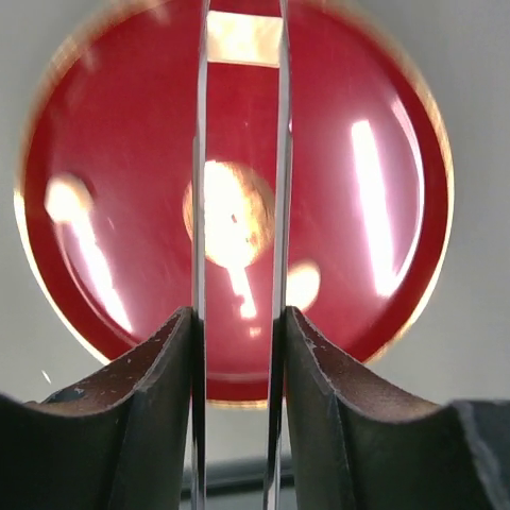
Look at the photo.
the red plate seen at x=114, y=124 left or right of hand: Left
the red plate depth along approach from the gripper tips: 7.2 inches
